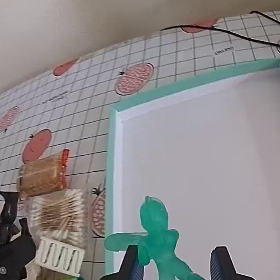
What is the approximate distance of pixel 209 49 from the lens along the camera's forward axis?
0.39 metres

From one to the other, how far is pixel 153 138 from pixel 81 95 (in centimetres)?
19.5

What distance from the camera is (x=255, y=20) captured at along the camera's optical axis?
1.284ft

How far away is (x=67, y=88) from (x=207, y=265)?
0.41m

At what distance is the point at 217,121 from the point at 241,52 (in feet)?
0.44

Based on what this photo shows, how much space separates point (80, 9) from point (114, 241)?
0.54 meters

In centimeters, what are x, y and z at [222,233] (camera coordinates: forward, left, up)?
(23.1, -7.7, -8.7)

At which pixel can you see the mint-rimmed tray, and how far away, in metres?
(256,188), 0.240 metres

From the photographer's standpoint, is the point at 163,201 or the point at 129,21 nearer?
the point at 163,201

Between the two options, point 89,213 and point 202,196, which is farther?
point 89,213

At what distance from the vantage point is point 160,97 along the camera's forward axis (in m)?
0.35

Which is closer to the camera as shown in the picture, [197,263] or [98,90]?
[197,263]

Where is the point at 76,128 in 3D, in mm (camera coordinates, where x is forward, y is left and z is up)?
(417, 100, 20)

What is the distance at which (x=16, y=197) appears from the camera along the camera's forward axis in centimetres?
17.3

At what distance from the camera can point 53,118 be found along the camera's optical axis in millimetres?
464

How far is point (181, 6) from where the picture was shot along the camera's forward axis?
0.50 metres

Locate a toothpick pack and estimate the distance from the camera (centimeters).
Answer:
(43, 172), 33.9 centimeters

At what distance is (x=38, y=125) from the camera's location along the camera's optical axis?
478 mm

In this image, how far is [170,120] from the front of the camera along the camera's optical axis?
33.5 cm
